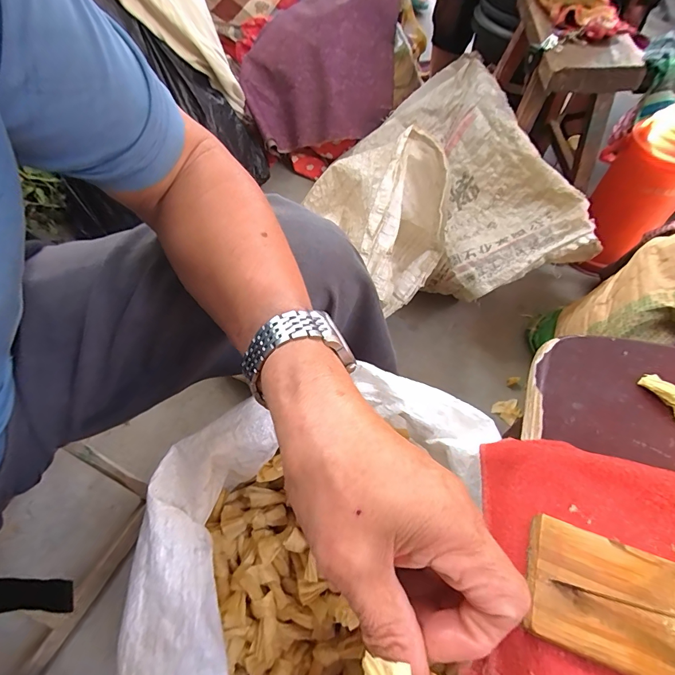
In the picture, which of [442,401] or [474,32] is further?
[474,32]

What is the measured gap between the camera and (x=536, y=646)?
0.213 metres

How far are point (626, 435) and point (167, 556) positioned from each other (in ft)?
1.120

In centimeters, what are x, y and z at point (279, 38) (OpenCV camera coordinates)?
(-16.1, -82.6, 108.9)

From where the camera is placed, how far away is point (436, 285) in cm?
81.9

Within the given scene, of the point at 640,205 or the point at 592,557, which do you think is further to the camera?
the point at 640,205

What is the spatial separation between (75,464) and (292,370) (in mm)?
702

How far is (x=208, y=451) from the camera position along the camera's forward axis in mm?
317

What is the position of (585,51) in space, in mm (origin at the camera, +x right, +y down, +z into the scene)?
(412, -475, 655)

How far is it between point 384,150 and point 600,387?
19.99 inches

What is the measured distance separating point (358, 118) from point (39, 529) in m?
1.127

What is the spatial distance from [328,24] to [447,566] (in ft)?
3.964

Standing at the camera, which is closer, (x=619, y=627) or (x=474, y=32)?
(x=619, y=627)

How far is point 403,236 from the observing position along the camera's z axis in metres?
0.825

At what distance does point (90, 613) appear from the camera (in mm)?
585

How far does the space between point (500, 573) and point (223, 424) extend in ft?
0.780

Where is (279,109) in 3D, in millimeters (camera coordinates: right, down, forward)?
(-157, -621, 1074)

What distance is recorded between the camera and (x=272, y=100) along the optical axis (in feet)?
3.524

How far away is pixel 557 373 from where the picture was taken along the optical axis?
30.7 cm

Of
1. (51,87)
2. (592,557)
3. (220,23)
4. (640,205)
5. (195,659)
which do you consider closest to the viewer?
(51,87)

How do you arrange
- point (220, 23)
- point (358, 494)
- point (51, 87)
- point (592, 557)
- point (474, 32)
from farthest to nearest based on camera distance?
point (220, 23)
point (474, 32)
point (592, 557)
point (51, 87)
point (358, 494)

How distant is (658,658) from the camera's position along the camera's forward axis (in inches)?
7.70

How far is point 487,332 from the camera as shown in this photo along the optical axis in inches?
33.41
